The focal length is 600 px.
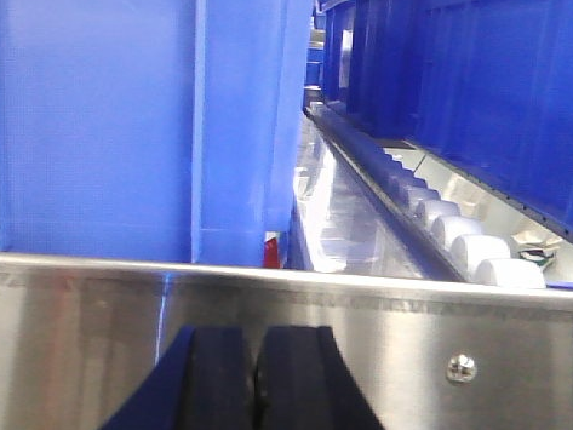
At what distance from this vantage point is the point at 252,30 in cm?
20.7

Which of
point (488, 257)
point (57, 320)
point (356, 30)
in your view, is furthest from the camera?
point (356, 30)

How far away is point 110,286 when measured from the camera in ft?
0.657

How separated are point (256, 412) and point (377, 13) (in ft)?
1.937

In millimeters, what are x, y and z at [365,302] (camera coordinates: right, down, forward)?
(26, 29, 207)

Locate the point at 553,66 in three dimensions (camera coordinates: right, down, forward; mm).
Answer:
(153, -86, 359)

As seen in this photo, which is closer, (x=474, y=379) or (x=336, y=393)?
(x=336, y=393)

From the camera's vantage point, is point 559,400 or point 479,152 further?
point 479,152

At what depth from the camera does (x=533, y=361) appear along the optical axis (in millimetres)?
209

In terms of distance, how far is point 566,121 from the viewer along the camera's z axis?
349mm

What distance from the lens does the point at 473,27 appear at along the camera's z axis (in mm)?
455

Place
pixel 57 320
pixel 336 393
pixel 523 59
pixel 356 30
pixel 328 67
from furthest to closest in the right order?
pixel 328 67, pixel 356 30, pixel 523 59, pixel 57 320, pixel 336 393

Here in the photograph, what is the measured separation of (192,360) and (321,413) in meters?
0.024

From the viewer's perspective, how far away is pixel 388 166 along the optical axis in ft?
1.926

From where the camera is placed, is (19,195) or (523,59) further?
(523,59)

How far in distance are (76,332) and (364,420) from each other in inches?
5.65

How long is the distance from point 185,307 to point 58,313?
43 mm

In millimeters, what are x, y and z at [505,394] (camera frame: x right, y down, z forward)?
(71, 59, 207)

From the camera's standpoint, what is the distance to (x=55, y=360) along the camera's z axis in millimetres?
203

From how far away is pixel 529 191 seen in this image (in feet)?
1.101

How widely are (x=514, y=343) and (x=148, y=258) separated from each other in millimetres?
130

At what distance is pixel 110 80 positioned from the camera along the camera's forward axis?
0.206 m
